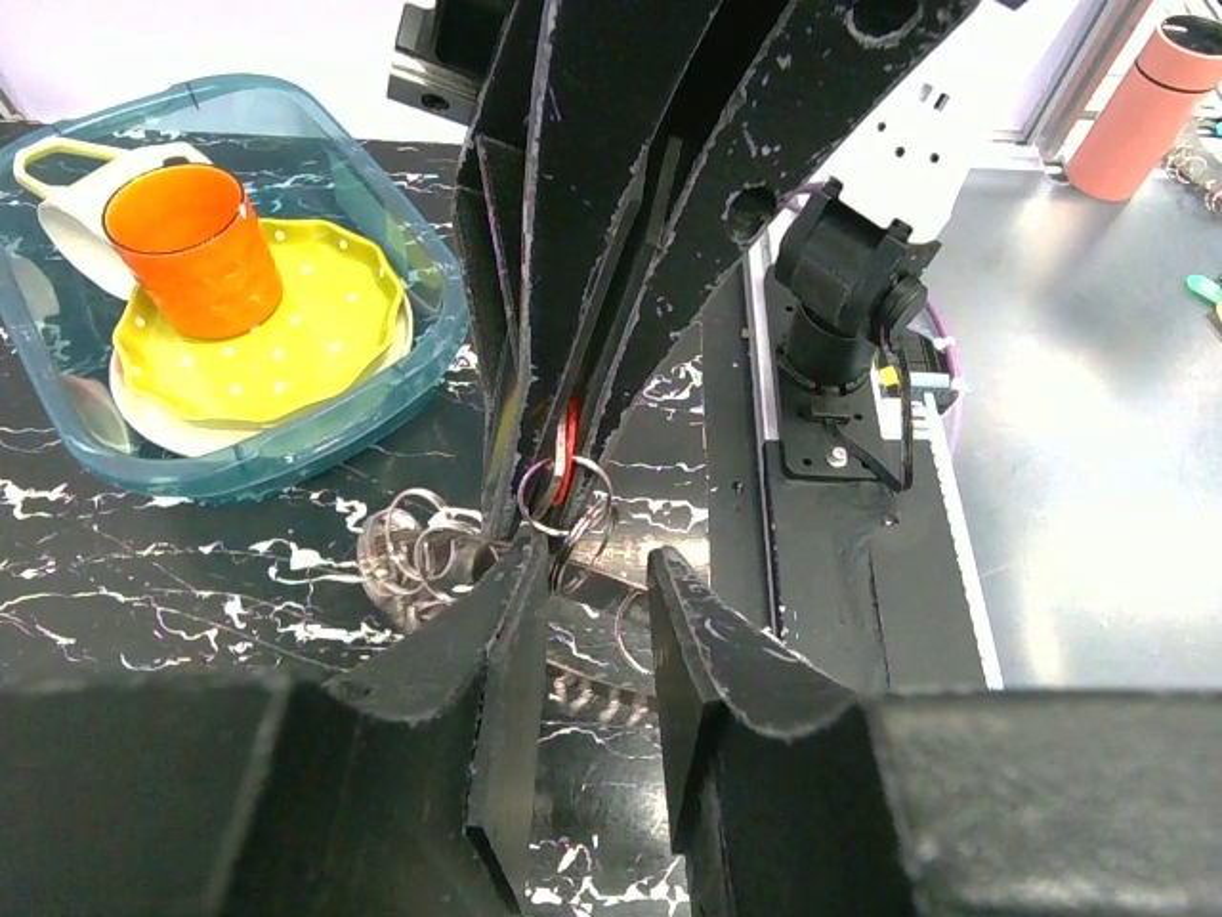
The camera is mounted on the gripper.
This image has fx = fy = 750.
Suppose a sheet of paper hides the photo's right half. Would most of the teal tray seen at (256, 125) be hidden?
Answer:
No
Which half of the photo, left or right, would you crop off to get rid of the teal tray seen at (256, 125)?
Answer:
Left
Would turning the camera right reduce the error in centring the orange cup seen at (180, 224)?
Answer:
No
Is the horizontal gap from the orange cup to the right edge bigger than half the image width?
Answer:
Yes
